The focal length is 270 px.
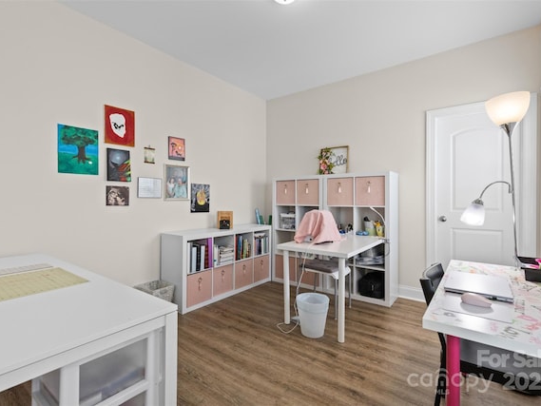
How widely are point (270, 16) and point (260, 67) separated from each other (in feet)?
2.97

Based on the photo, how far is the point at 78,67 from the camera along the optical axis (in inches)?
92.5

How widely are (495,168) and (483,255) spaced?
34.6 inches

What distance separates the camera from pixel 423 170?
3.06m

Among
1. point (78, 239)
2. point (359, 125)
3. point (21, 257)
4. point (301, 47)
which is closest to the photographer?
point (21, 257)

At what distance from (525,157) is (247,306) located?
306 cm

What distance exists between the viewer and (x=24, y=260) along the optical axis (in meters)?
1.83

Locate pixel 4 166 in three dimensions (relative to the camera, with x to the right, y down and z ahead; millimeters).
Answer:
(-1937, -263, 1981)

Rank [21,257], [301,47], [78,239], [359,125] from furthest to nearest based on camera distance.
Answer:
[359,125], [301,47], [78,239], [21,257]

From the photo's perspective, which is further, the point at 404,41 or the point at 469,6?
the point at 404,41

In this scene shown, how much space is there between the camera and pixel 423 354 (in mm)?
2035

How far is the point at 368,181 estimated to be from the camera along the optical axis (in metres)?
3.10

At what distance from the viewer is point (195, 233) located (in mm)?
2978

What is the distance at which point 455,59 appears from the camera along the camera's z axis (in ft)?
9.45

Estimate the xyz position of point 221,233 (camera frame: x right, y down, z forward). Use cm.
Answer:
(-57, 35, 311)

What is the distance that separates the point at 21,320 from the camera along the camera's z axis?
0.87 meters

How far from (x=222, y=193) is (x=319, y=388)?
8.39 feet

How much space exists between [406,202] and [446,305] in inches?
90.3

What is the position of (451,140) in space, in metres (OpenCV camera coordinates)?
(1.94, -0.67, 2.91)

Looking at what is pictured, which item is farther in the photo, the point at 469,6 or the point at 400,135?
the point at 400,135

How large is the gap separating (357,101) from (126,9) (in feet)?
8.69

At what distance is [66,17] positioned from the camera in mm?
2282
